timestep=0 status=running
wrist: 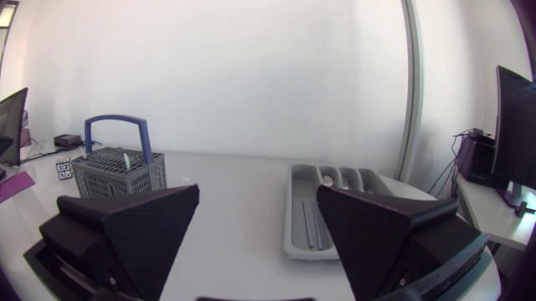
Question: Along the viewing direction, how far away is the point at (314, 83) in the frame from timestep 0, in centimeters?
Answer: It's roughly 75.1 cm from the lens.

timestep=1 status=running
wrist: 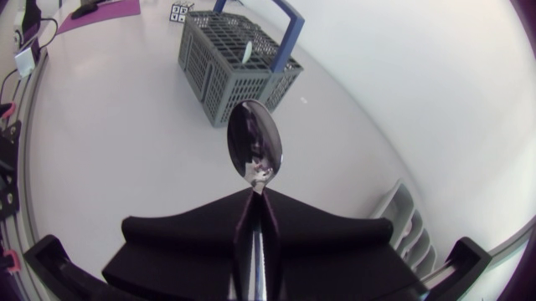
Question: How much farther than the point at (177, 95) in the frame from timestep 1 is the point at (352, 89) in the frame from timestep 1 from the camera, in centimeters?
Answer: Something like 30.6 cm.

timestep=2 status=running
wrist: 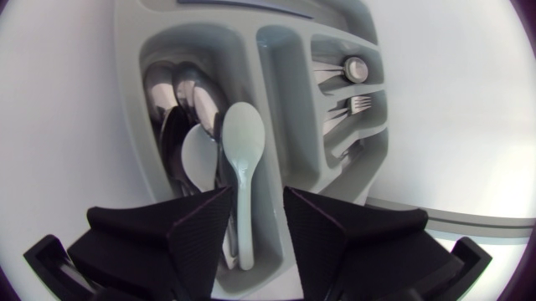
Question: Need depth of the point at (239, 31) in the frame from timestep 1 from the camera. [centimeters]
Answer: Roughly 30.7 cm from the viewpoint.

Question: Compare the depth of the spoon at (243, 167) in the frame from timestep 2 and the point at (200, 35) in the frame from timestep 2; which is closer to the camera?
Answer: I'd say the point at (200, 35) in the frame from timestep 2.

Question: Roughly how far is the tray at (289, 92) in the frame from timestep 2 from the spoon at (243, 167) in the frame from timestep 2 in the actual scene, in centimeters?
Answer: Somewhere around 6.5 cm.

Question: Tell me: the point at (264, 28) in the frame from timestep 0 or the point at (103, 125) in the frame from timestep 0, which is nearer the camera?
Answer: The point at (264, 28) in the frame from timestep 0, by the look of it.

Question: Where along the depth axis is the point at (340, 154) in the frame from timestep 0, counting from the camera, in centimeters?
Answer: 81.6 cm from the camera.

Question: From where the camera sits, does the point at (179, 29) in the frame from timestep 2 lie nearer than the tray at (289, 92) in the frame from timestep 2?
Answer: yep

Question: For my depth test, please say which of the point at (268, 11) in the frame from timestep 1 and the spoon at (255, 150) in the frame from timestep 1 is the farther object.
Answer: My answer is the point at (268, 11) in the frame from timestep 1.

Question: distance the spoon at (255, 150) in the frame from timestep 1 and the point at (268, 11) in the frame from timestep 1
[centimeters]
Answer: roughly 91.6 cm

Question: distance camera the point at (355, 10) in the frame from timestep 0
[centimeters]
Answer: 66.0 cm, roughly.

